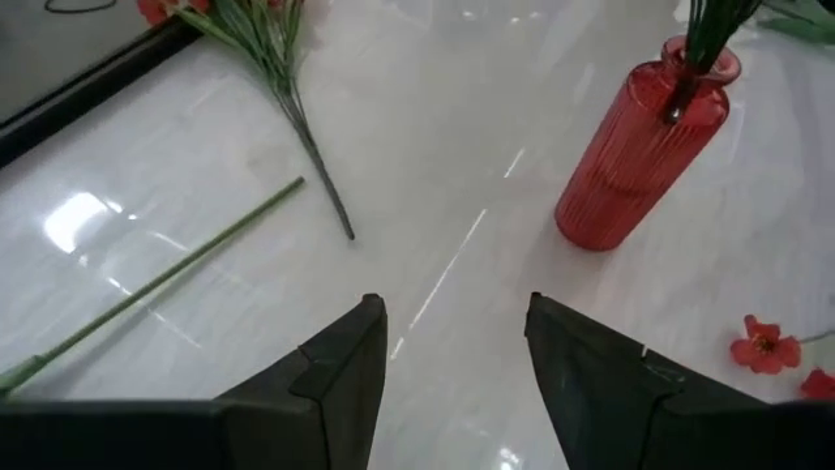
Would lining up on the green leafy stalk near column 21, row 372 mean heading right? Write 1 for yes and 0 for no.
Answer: 0
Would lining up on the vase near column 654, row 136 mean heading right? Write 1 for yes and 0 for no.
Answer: 1
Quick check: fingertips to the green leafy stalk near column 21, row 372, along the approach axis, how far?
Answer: About 8.6 cm.
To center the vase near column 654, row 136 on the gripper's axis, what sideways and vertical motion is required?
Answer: Right: 10.6 cm, up: 3.2 cm.
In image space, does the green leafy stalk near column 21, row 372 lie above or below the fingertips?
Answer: Below.
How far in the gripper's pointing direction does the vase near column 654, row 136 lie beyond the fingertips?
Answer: About 11.9 cm.
